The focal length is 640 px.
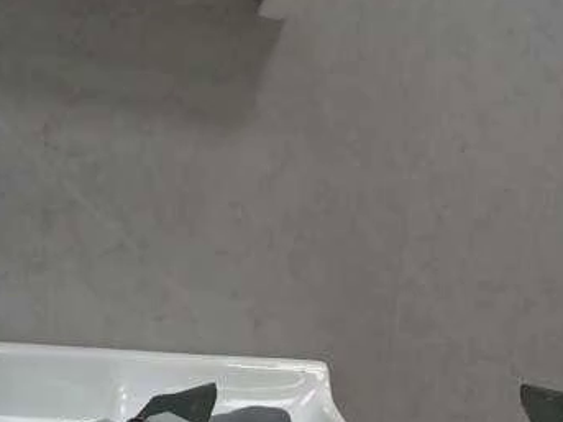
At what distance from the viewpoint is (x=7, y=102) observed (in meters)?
0.655

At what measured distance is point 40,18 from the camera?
25.87 inches

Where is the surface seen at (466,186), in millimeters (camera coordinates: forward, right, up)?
(741, 218, 29)

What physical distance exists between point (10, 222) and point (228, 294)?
0.229 metres

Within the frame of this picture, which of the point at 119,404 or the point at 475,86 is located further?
the point at 475,86

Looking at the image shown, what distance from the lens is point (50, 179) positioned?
66.5 centimetres

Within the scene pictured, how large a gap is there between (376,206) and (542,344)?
0.917ft

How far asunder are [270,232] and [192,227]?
0.082 m

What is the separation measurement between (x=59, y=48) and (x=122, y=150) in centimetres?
11.3

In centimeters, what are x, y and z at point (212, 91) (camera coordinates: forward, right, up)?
(68.8, -7.0, 12.4)

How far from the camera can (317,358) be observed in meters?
0.721

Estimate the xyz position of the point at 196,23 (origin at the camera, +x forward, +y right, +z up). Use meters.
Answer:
(0.682, -0.086, 0.191)

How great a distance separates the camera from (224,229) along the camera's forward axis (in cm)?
69.6

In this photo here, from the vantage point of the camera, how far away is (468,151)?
0.740 m

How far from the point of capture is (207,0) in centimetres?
68.3

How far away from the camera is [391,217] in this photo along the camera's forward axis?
0.728m

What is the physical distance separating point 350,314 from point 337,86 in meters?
0.255

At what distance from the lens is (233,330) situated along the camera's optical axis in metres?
0.703

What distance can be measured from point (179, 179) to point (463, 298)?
1.165 feet
